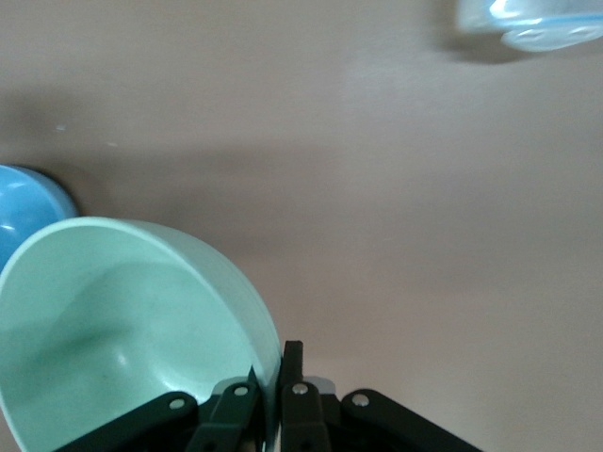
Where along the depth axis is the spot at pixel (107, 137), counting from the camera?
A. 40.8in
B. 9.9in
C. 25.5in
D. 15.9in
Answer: D.
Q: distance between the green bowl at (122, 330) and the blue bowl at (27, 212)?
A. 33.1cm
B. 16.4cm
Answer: A.
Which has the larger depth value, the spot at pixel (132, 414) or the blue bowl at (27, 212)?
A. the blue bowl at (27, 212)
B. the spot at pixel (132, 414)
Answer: A.
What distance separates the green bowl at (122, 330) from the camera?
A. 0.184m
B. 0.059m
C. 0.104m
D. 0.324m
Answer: A.
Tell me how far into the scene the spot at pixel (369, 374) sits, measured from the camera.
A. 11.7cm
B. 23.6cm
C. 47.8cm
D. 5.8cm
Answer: C.
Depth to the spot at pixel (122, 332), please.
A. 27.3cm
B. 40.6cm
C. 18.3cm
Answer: C.
